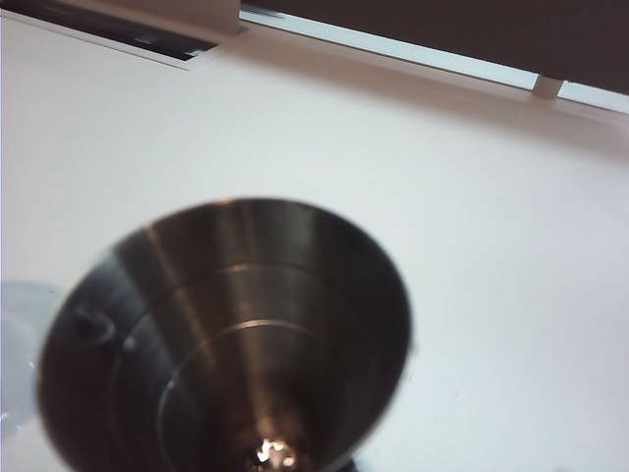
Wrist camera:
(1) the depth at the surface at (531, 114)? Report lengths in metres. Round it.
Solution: 0.41 metres
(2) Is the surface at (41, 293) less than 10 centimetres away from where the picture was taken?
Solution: No
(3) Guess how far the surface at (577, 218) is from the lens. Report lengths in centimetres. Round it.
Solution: 29 centimetres
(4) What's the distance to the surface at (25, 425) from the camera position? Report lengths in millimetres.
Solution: 163 millimetres
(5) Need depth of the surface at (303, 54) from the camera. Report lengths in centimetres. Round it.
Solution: 47 centimetres
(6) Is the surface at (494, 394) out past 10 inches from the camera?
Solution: No
